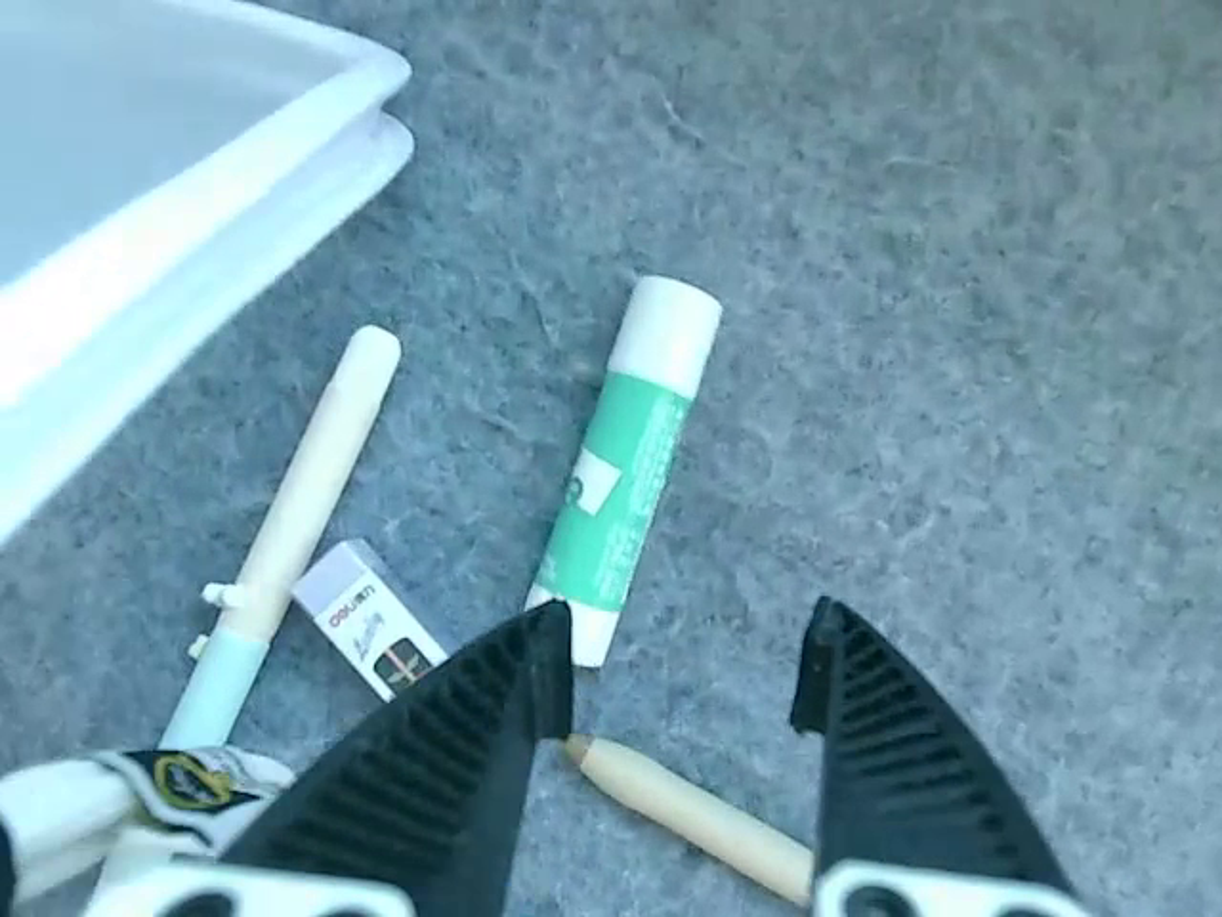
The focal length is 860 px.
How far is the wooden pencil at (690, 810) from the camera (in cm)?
18.2
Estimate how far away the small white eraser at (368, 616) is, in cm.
17.2
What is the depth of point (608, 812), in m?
0.193
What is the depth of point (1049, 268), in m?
0.202
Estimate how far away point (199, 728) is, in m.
0.184
